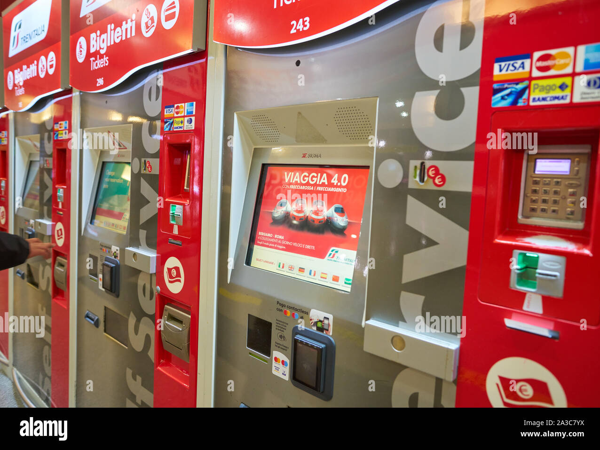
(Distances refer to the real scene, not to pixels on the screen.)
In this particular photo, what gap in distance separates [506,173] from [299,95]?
82 cm

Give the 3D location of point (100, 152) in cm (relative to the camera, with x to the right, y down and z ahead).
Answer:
(-148, -54, 292)

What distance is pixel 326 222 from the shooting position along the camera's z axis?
161 cm

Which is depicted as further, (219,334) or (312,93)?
(219,334)

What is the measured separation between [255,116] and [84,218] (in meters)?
1.87

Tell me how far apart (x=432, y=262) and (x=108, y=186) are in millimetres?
2459

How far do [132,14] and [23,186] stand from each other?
2.89m

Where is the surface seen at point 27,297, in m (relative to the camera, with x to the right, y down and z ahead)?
(-2.70, 0.72, 3.91)

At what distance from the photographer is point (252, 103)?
5.61 ft

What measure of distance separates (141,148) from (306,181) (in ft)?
3.90

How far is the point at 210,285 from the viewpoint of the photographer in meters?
1.91

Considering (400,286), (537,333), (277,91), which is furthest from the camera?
(277,91)

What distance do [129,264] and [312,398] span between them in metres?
1.44

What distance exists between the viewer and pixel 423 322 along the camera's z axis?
1248mm

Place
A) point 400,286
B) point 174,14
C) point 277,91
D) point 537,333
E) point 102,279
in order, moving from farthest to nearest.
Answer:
point 102,279, point 174,14, point 277,91, point 400,286, point 537,333

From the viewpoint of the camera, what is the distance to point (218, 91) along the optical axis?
6.04 feet

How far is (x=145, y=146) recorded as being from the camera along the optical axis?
2.30 meters

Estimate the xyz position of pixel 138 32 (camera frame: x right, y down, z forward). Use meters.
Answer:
(-0.87, -1.05, 2.13)

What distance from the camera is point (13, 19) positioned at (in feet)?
12.2

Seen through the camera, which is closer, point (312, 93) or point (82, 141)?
point (312, 93)

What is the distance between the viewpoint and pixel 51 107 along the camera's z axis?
10.7 feet

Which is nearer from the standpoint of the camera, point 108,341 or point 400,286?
point 400,286

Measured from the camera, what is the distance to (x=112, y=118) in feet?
8.37
